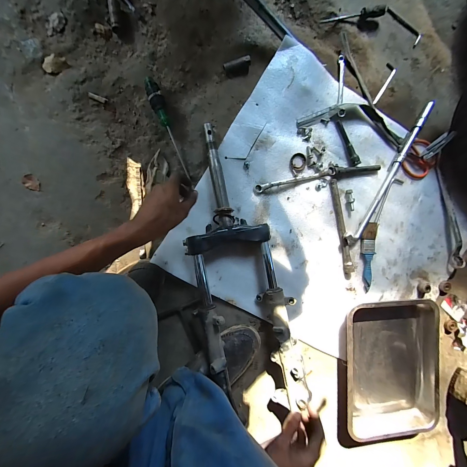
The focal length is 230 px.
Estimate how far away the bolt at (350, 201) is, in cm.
60.9
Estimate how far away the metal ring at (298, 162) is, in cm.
60.6
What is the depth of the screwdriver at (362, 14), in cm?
59.5
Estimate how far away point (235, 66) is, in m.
0.561
